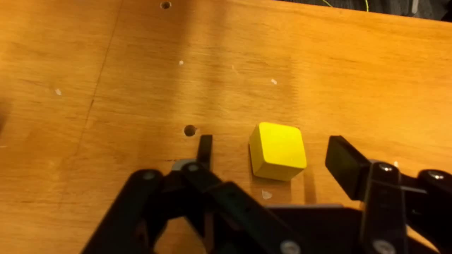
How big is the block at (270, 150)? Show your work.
Real size ≈ 4.4 cm
Edge pixels: (249, 147), (305, 156)
Size in the image = √((305 − 249)² + (156 − 147)²) = 57 px
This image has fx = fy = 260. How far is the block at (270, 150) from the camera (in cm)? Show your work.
Depth = focal length × real size ÷ size in the image = 260 × 4.4 ÷ 57 = 20.1 cm
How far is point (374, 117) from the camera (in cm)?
23.7
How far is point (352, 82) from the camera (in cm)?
25.1
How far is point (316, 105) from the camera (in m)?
0.238
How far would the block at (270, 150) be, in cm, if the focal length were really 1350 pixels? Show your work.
Depth = focal length × real size ÷ size in the image = 1350 × 4.4 ÷ 57 = 104.2 cm
